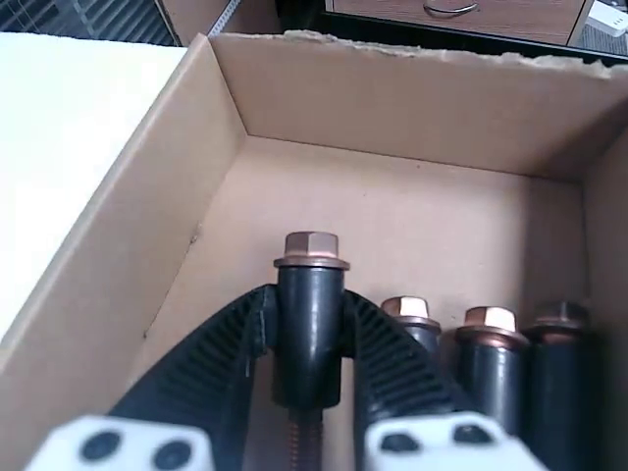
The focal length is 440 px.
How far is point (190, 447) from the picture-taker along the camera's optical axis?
0.239 feet

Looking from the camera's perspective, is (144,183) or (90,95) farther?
(90,95)

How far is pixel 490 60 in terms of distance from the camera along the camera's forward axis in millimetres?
137

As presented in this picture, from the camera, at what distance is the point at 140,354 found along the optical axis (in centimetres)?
14.9

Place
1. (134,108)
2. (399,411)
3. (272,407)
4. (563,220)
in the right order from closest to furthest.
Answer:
1. (399,411)
2. (272,407)
3. (563,220)
4. (134,108)

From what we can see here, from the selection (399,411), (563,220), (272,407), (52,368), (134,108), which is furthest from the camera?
(134,108)

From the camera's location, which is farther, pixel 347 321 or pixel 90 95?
pixel 90 95

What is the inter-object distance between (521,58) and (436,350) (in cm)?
9.3

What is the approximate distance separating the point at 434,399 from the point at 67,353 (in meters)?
0.10

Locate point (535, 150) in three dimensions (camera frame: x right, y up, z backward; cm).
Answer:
(7.7, 3.1, -16.0)

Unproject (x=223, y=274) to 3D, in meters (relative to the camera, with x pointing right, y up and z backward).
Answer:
(-0.037, -0.014, -0.162)

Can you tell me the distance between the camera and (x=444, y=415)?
82 mm

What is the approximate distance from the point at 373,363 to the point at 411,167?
4.01 inches

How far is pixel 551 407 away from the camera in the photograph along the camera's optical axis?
0.11 meters

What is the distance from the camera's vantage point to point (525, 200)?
16.6 cm

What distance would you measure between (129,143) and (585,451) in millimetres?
150

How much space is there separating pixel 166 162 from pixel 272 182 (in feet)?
0.15

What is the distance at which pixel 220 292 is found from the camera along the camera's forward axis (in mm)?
159

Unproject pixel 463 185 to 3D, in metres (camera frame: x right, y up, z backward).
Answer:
(0.055, 0.019, -0.172)

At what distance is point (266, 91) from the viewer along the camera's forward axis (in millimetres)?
169

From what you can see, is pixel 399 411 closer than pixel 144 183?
Yes

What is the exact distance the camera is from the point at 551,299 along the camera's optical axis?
14.5 centimetres
